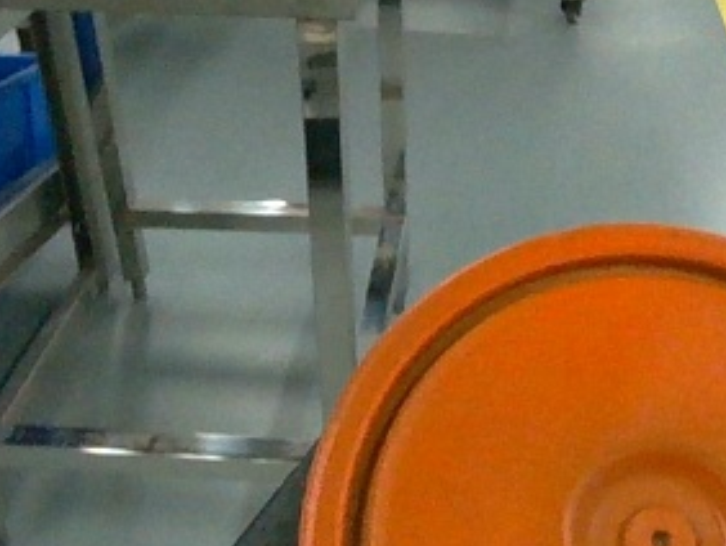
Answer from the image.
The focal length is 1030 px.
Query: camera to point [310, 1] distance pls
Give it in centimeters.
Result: Somewhere near 93.2 centimeters.
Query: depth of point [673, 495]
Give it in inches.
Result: The depth is 2.6 inches.
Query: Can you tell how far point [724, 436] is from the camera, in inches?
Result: Its depth is about 2.6 inches.
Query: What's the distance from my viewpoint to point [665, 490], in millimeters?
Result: About 67 millimeters.
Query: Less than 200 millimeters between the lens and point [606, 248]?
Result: yep
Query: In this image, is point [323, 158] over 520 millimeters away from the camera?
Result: yep
